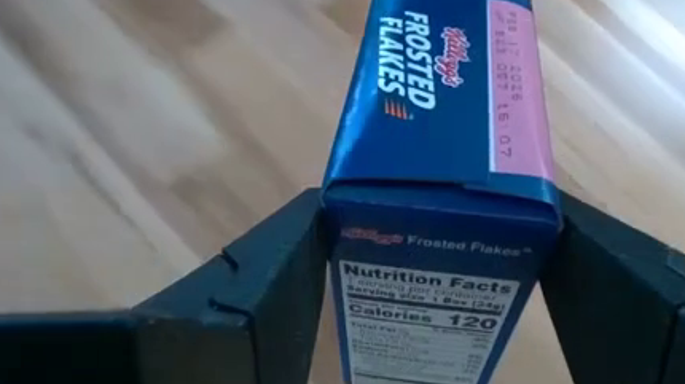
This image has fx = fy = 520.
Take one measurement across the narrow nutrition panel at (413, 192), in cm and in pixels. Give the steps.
Real size ~ 4.2 cm
Opposite edges: (322, 192), (556, 192)
Size in the image = 556 - 322 = 234 px
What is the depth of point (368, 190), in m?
0.09
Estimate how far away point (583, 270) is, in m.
0.08
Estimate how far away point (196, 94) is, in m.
0.26
